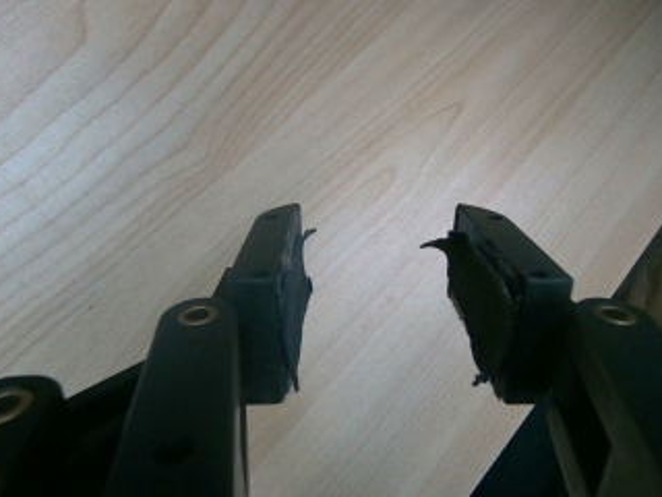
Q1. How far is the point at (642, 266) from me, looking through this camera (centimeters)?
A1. Approx. 27.8 centimeters.

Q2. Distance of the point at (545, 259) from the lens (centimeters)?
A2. Approx. 8.2 centimeters.

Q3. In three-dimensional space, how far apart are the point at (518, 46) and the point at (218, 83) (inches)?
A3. Approx. 5.9 inches.

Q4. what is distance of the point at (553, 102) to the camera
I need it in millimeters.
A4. Approx. 226 millimeters.

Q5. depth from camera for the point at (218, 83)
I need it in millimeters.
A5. Approx. 184 millimeters.

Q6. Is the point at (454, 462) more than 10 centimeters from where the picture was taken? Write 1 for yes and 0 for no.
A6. 1

